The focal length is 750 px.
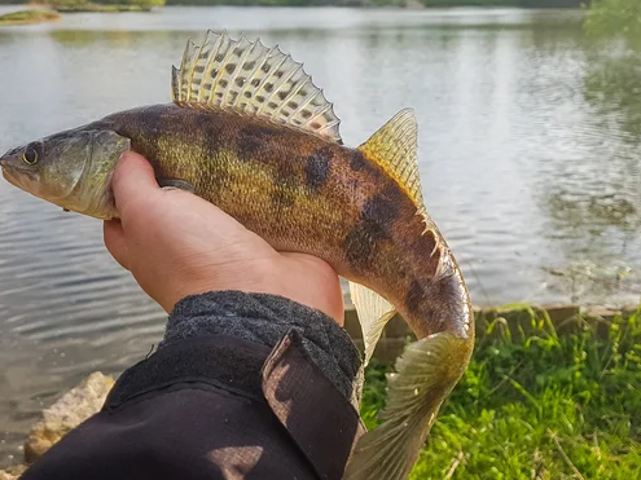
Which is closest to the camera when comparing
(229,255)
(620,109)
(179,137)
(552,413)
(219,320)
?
(219,320)

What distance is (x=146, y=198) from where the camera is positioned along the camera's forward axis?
258 centimetres

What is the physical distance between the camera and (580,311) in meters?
6.17

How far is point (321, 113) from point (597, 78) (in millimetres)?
30199

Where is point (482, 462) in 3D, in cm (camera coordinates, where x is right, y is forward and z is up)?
(98, 462, -135)

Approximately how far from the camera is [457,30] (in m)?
54.1

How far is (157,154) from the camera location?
2789mm

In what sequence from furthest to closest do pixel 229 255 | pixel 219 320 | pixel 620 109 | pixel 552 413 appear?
pixel 620 109, pixel 552 413, pixel 229 255, pixel 219 320

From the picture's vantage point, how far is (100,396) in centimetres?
654

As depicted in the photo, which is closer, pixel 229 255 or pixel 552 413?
pixel 229 255

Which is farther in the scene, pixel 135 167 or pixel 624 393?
pixel 624 393

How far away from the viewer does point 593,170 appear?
16.8 m

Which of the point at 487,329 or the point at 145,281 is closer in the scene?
the point at 145,281

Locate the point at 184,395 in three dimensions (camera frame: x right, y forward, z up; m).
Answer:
(-0.28, 1.56, -0.32)

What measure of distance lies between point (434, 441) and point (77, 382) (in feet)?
15.2

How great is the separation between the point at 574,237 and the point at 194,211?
433 inches

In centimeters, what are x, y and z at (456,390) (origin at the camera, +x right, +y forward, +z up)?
(100, 562, -111)

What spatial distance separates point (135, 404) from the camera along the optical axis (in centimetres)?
159

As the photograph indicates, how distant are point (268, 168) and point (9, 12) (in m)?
74.5

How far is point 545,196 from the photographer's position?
14.9 metres

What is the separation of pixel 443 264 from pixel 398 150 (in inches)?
17.3

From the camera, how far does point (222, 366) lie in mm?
1649

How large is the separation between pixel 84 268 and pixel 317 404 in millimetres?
10057
